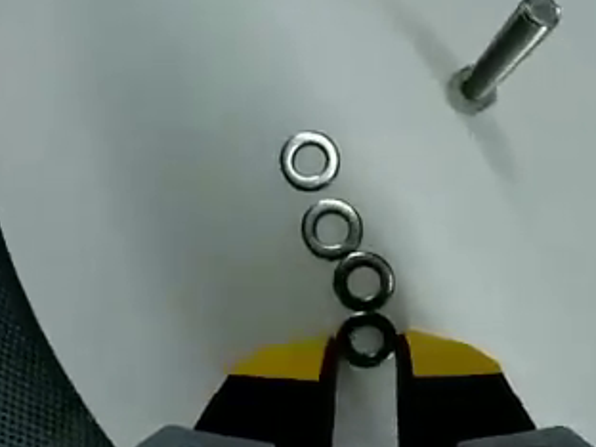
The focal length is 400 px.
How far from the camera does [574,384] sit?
0.117 metres

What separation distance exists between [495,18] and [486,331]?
0.370 ft

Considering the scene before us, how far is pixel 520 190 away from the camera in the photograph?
4.76 inches

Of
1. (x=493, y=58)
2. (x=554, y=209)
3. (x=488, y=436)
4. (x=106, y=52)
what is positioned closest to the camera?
(x=488, y=436)

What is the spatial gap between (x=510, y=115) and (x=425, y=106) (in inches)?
1.23

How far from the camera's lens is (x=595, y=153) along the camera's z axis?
0.117 metres

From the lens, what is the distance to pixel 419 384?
0.083 metres

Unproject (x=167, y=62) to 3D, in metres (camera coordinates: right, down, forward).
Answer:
(-0.050, -0.058, 0.137)

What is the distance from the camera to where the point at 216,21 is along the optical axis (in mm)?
135

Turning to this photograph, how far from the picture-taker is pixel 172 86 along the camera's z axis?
0.136 meters

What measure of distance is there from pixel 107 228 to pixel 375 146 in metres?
0.100

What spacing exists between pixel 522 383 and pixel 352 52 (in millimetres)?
132

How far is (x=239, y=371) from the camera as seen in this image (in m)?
0.092

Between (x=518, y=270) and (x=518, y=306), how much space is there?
13 millimetres

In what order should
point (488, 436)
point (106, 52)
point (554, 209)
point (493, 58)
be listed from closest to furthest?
1. point (488, 436)
2. point (493, 58)
3. point (554, 209)
4. point (106, 52)

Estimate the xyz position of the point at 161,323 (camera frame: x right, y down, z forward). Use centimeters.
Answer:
(-4.9, 3.6, 13.5)

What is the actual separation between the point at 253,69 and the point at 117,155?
2.35 inches

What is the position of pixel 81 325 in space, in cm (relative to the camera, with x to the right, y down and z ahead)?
(-8.5, 4.3, 14.0)

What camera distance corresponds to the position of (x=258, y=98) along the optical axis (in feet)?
0.433

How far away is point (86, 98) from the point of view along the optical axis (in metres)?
0.141

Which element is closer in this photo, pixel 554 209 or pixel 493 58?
pixel 493 58

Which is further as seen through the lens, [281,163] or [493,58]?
[281,163]

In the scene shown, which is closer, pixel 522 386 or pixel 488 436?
pixel 488 436
